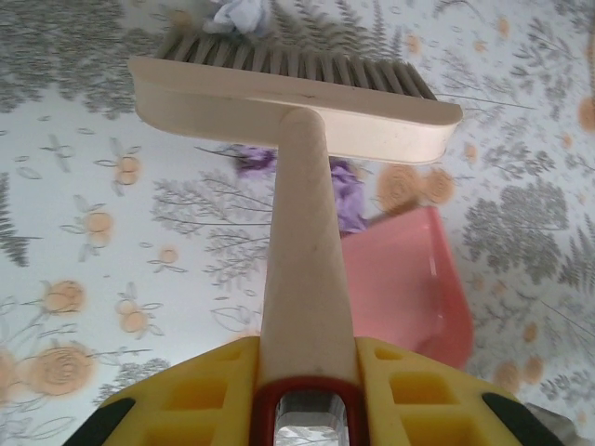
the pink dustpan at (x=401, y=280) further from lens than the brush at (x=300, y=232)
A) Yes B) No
A
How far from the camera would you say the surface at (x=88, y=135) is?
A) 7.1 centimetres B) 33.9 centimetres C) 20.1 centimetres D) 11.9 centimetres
C
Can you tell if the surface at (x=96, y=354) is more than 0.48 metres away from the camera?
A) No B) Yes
A
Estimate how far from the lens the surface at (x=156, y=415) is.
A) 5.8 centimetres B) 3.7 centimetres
A
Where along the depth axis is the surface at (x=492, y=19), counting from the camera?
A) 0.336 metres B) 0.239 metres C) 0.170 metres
A
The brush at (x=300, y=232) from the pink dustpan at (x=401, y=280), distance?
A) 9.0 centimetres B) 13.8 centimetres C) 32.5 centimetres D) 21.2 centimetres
D
